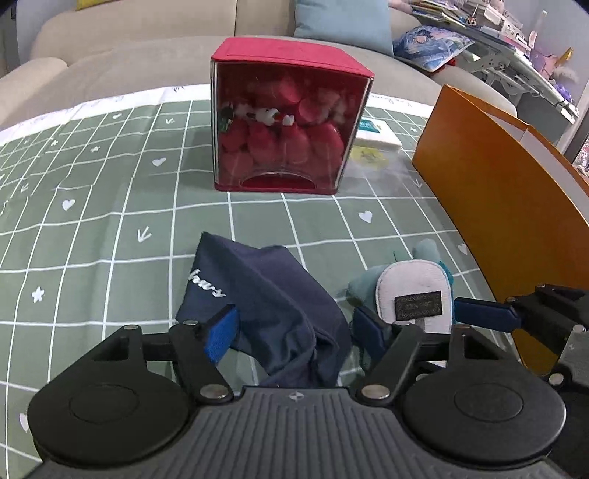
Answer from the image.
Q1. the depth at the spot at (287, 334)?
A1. 14 cm

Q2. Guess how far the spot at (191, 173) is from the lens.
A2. 24 cm

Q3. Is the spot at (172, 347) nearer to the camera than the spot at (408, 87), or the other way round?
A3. the spot at (172, 347)

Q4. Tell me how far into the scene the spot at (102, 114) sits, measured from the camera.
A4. 30 cm

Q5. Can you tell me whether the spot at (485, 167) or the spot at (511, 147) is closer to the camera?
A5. the spot at (511, 147)

